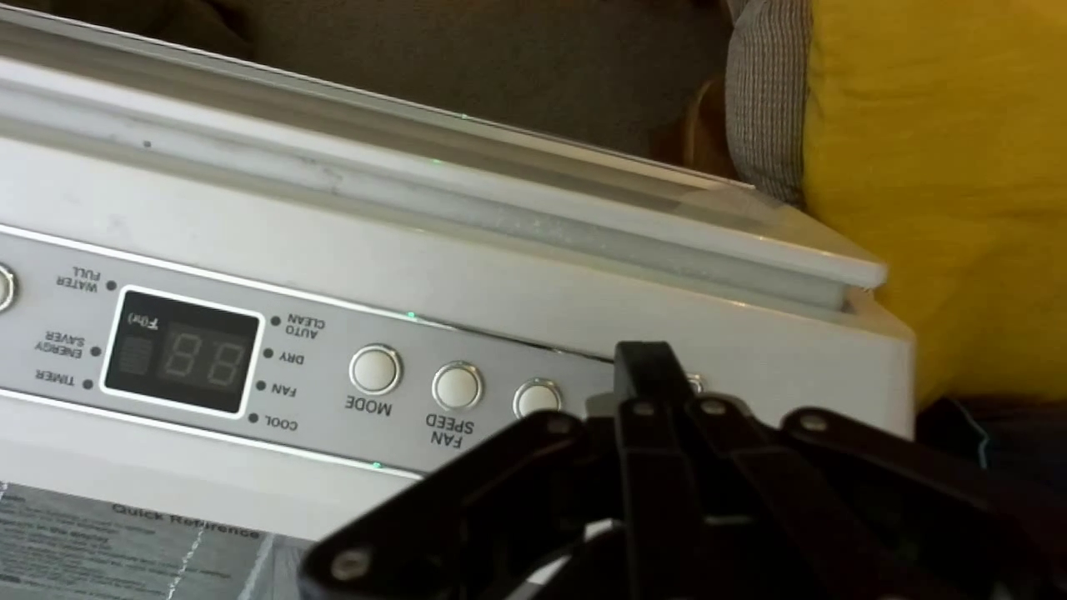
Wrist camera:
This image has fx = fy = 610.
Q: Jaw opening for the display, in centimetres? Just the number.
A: 4.1
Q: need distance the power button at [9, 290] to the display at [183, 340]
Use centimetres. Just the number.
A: 5.1
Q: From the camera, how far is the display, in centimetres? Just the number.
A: 18.8
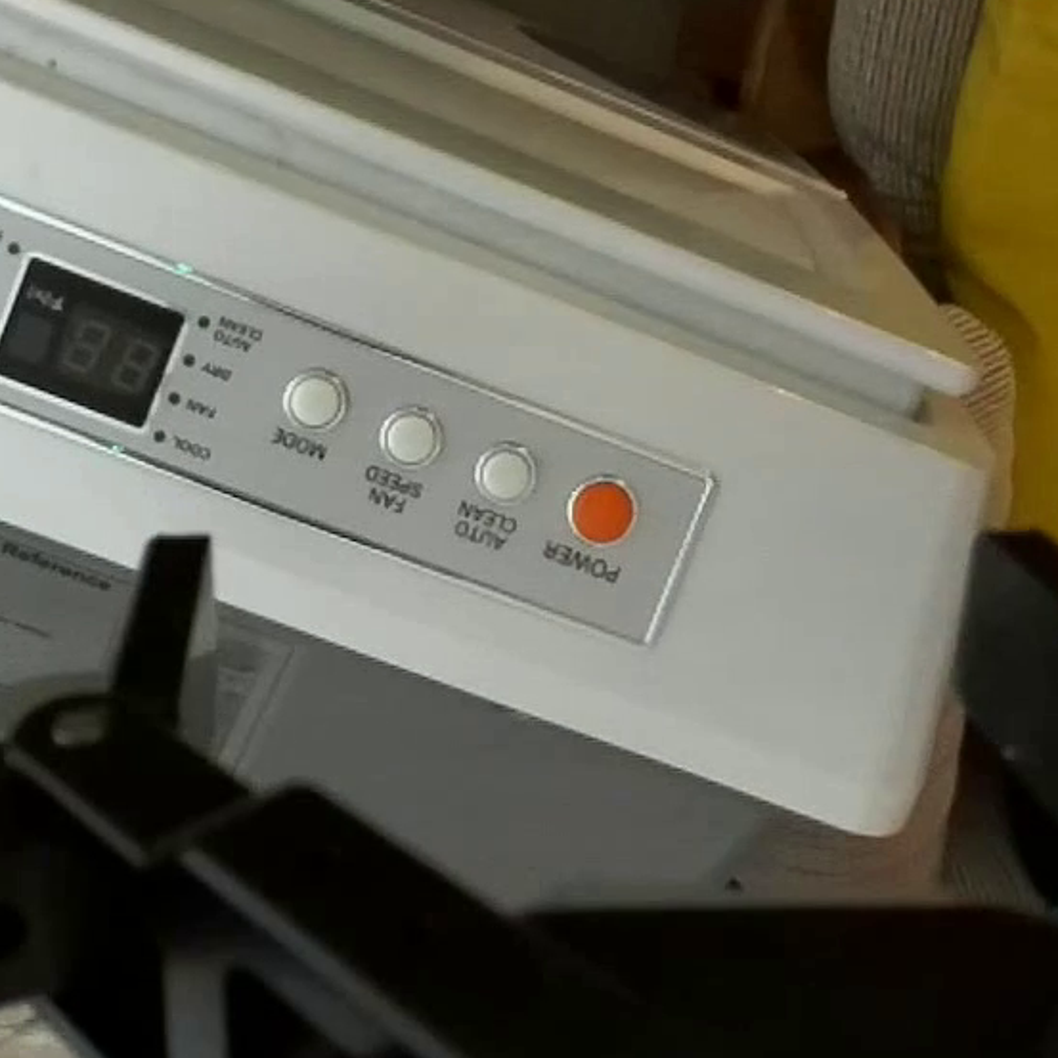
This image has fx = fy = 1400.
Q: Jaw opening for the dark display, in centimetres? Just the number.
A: 4.0
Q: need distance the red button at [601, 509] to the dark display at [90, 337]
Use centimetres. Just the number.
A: 13.6
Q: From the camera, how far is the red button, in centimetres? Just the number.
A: 35.8
